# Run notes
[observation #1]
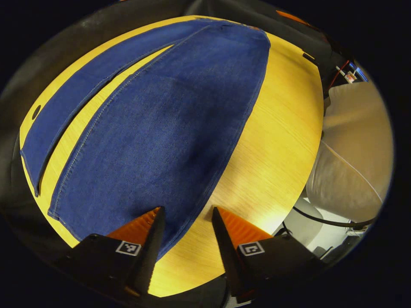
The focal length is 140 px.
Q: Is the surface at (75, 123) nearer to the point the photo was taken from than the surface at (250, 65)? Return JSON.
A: {"answer": true}
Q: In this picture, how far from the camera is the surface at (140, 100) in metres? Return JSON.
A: {"answer_m": 0.148}
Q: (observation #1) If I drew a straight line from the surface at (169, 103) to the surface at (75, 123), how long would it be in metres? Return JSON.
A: {"answer_m": 0.157}
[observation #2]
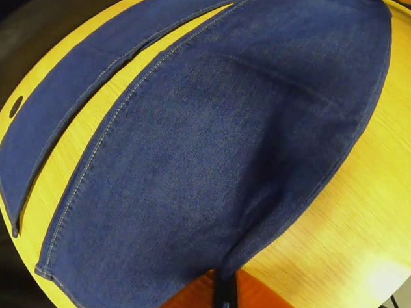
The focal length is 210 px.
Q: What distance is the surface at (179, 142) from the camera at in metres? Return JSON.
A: {"answer_m": 0.141}
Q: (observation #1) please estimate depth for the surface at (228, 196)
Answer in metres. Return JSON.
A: {"answer_m": 0.140}
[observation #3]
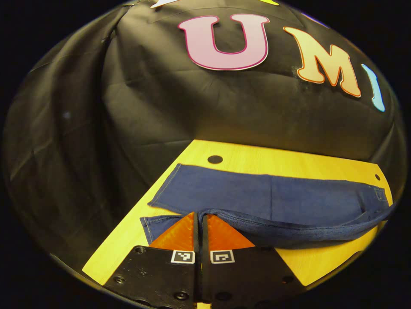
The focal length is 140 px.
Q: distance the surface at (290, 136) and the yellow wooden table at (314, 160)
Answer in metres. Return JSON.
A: {"answer_m": 0.153}
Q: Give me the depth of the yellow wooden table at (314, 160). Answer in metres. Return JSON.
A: {"answer_m": 0.414}
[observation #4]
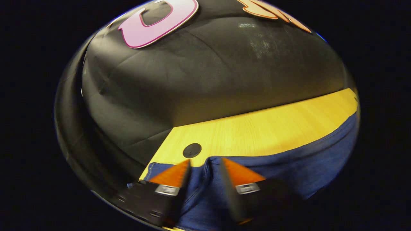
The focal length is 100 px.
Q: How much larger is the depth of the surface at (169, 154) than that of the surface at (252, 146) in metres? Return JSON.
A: {"answer_m": 0.072}
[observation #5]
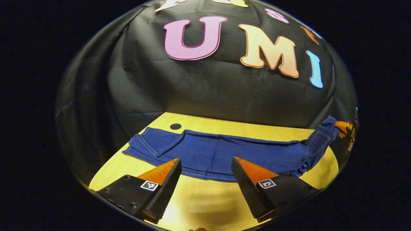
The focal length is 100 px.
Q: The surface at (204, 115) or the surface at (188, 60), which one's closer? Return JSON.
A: {"answer": "surface at (188, 60)"}
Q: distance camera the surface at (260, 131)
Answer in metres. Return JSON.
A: {"answer_m": 0.449}
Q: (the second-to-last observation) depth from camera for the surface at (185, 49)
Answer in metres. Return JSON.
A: {"answer_m": 0.200}
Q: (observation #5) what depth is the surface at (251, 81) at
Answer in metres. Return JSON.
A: {"answer_m": 0.395}
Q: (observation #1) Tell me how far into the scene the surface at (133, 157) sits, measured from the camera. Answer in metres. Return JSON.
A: {"answer_m": 0.135}
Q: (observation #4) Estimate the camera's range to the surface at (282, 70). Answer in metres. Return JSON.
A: {"answer_m": 0.189}
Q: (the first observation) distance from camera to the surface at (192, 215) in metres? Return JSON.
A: {"answer_m": 0.132}
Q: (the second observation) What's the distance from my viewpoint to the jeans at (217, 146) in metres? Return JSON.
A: {"answer_m": 0.134}
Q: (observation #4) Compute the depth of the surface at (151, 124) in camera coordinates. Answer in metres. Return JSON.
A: {"answer_m": 0.369}
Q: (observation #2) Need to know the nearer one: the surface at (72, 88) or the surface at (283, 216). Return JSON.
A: {"answer": "surface at (283, 216)"}
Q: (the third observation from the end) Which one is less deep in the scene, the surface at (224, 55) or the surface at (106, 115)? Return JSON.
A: {"answer": "surface at (224, 55)"}
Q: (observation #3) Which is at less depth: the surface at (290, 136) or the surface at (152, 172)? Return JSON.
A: {"answer": "surface at (290, 136)"}
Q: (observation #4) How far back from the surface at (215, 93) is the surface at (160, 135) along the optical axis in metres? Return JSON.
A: {"answer_m": 0.126}
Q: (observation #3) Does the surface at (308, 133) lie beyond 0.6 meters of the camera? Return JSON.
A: {"answer": false}
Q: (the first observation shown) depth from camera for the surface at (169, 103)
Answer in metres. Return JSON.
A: {"answer_m": 0.151}
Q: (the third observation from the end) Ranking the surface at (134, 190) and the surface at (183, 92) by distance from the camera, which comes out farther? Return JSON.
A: {"answer": "surface at (134, 190)"}
